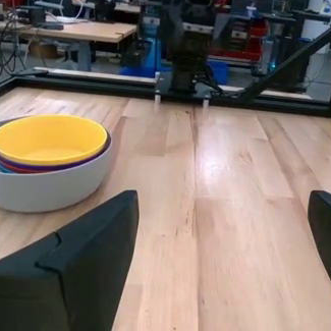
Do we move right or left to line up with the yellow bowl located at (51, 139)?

Left

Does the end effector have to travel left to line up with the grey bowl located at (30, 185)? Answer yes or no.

Yes

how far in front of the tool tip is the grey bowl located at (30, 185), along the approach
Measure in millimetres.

211 mm

